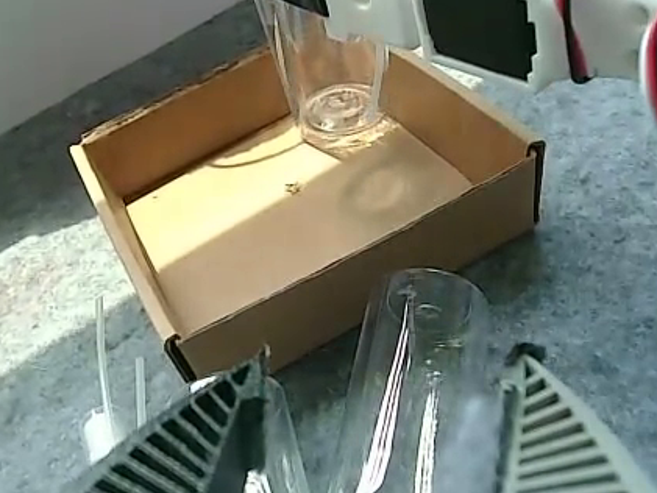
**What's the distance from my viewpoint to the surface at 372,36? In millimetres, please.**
211 millimetres

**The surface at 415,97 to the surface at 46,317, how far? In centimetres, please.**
19.4 centimetres

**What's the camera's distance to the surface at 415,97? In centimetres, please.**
32.2 centimetres

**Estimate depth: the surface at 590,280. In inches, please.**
10.4 inches

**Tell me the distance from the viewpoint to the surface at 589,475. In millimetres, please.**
95 millimetres

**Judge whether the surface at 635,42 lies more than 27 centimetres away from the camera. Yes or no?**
No

